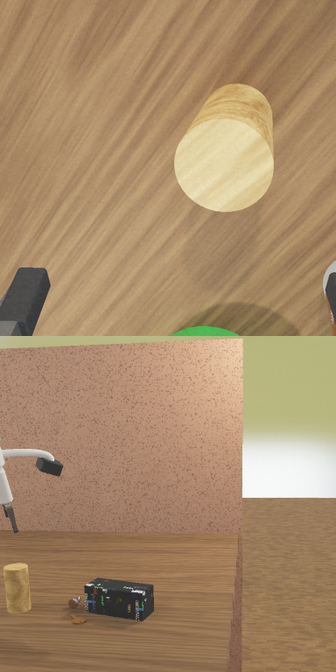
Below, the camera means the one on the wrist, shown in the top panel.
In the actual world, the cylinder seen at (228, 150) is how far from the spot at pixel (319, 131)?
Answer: 101 mm.
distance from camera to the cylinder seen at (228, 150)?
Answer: 187 mm.
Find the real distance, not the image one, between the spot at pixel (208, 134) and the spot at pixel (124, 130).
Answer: 114 mm.
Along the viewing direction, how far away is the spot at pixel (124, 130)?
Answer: 289 mm.
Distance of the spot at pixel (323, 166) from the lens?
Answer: 267 mm.
